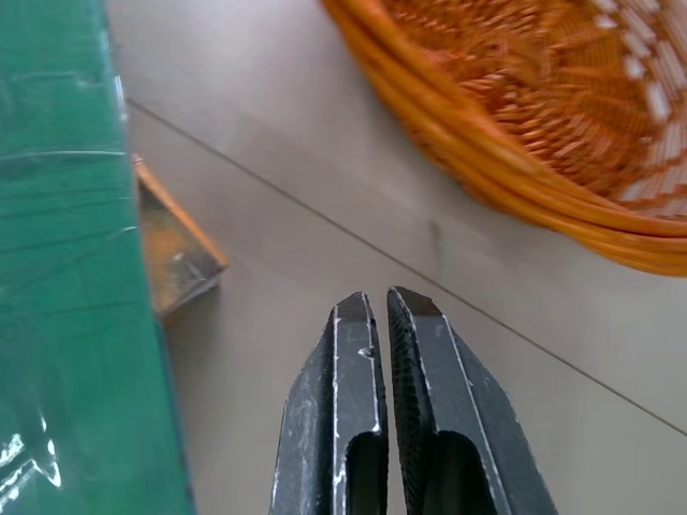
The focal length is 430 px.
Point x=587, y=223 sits 140 millimetres from the camera.
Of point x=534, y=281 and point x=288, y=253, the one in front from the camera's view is point x=288, y=253.
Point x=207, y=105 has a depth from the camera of 180 millimetres.
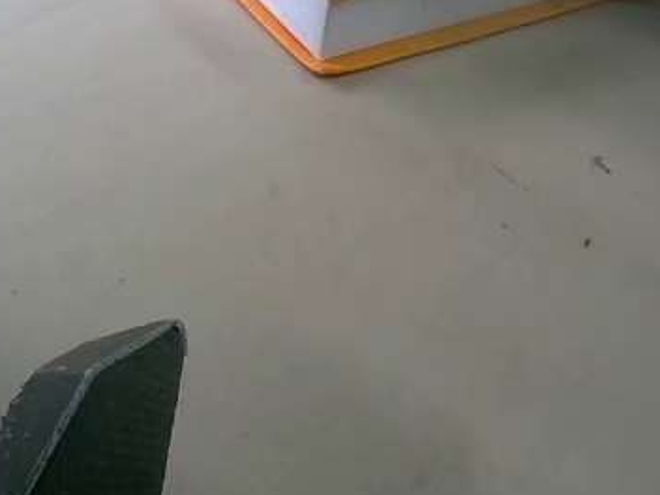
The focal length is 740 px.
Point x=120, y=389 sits 80 millimetres from the camera.
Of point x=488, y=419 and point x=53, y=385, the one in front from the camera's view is point x=53, y=385.
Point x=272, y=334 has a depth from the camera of 168 millimetres.
